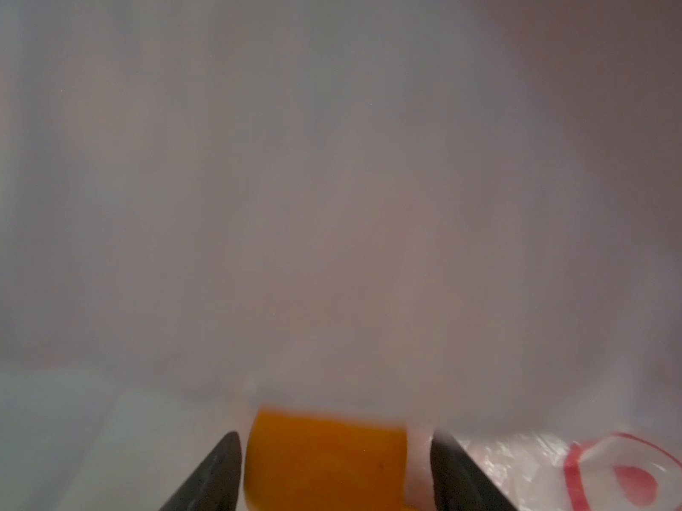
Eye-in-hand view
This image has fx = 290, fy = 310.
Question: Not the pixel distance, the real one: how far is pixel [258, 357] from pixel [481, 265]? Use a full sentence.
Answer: The segment joining pixel [258, 357] and pixel [481, 265] has a length of 12.4 centimeters.

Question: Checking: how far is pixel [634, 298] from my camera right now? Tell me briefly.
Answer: Judging by eye, pixel [634, 298] is 12.9 centimeters from the camera.

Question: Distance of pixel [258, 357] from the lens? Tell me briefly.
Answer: Measured from the camera, pixel [258, 357] is 15.3 centimeters away.

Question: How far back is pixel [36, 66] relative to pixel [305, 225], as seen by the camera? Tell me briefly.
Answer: The range offset of pixel [36, 66] beyond pixel [305, 225] is 2.9 centimeters.

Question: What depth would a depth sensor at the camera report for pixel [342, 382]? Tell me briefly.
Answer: The z-distance from the camera to pixel [342, 382] is 14.4 centimeters.

